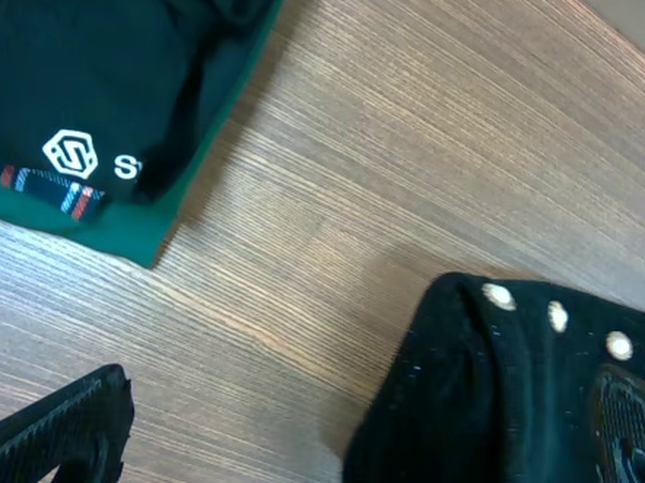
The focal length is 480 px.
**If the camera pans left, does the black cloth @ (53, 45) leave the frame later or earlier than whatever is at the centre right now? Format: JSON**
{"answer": "later"}

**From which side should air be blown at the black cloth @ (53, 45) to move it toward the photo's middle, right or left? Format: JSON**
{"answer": "left"}

